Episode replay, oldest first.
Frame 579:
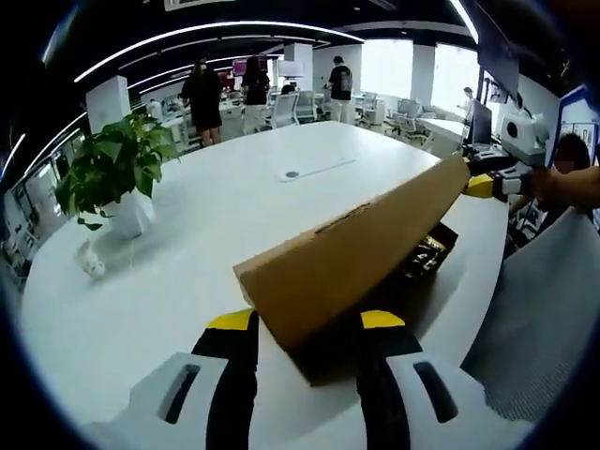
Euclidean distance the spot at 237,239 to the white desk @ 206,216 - 13.0 cm.
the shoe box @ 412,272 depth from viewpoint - 22.7 cm.
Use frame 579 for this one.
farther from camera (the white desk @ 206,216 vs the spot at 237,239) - The white desk @ 206,216.
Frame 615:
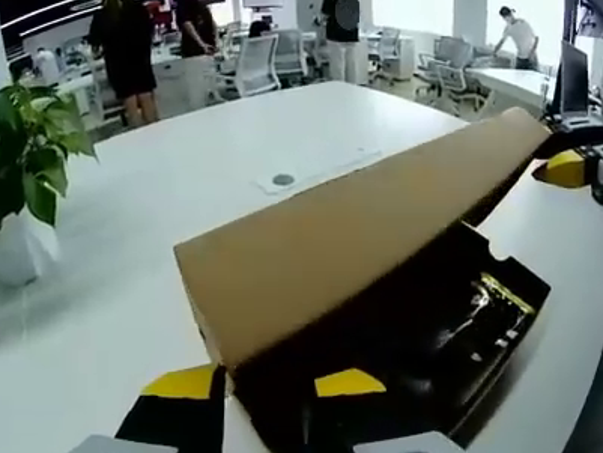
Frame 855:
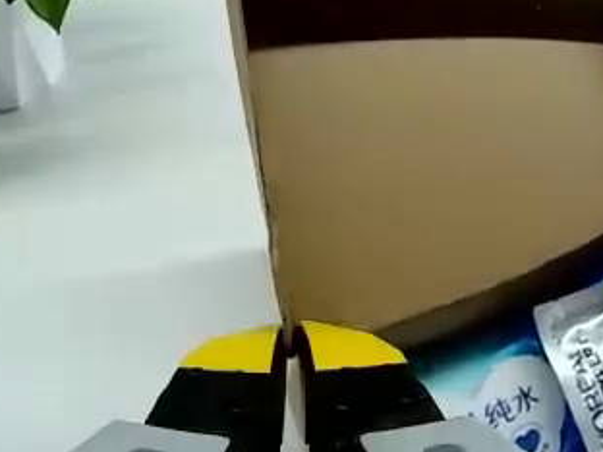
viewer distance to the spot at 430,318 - 16.0 cm.
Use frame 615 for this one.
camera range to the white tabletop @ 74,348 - 29.1 cm.
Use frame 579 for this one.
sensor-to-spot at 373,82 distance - 438.4 cm.
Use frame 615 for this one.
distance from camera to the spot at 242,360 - 7.9 cm.
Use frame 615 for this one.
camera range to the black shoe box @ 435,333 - 24.9 cm.
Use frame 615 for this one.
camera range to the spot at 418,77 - 381.1 cm.
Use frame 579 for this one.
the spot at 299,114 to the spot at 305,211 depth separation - 253.4 cm.
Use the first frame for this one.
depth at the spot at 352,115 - 371.8 cm.
